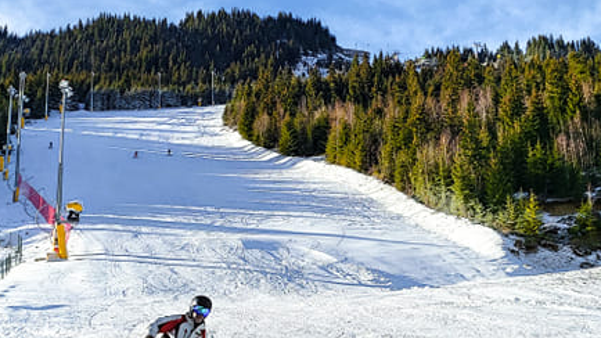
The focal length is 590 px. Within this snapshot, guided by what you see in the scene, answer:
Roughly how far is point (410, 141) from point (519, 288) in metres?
38.6

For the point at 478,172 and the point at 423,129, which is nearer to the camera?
the point at 478,172

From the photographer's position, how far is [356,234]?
35037 millimetres

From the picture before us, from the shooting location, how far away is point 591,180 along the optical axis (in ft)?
185

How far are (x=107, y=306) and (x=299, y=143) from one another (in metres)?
60.3

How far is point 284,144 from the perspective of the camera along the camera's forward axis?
76.3m

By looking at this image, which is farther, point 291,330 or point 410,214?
point 410,214

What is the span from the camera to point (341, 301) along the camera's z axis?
19888 mm

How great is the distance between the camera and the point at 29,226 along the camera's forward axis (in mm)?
36779

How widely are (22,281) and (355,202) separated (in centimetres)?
2954

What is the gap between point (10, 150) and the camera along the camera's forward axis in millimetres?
60843

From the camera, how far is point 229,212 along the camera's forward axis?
41149mm

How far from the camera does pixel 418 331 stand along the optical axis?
550 inches

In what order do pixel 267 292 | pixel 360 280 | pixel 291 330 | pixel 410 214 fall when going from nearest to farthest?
pixel 291 330
pixel 267 292
pixel 360 280
pixel 410 214

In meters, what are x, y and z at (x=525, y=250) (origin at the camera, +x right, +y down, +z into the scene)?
(13.02, 4.67, 33.51)

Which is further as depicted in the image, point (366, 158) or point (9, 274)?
point (366, 158)

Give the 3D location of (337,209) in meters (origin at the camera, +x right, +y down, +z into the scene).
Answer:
(2.82, 2.99, 43.86)

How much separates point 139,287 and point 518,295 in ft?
43.8

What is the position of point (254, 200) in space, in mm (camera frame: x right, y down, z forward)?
(-3474, 2389, 46857)

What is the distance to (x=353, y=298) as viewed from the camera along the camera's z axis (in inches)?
818

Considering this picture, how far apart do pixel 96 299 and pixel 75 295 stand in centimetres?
101

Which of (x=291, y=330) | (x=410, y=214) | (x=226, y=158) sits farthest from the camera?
(x=226, y=158)

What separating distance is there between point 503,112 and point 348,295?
52.5 meters
